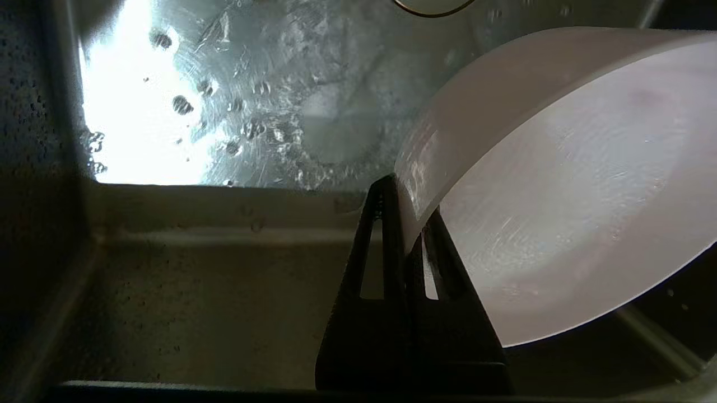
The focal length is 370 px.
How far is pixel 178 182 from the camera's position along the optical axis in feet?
0.957

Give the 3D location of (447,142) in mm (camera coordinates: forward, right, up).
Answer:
(94, 22, 16)

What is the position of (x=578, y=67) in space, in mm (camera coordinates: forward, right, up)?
(79, 47, 30)

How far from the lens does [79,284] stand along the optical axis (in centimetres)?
25.5

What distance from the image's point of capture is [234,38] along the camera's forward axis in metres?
0.259

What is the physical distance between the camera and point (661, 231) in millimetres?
143

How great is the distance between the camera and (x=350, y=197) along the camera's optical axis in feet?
1.180

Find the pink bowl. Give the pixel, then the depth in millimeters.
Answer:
(566, 185), 154 millimeters

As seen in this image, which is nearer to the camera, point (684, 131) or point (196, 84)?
point (684, 131)

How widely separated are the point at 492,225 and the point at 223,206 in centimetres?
23.6

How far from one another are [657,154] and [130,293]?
322mm

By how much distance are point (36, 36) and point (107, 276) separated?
16.5cm

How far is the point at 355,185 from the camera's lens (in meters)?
0.357

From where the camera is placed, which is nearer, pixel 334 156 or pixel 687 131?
pixel 687 131

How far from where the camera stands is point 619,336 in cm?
34.8

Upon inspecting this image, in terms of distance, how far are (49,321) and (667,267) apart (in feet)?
1.070

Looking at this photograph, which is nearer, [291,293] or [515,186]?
[515,186]

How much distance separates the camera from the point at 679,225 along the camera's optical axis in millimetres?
139

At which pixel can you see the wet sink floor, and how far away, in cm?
(269, 89), 28.4 cm
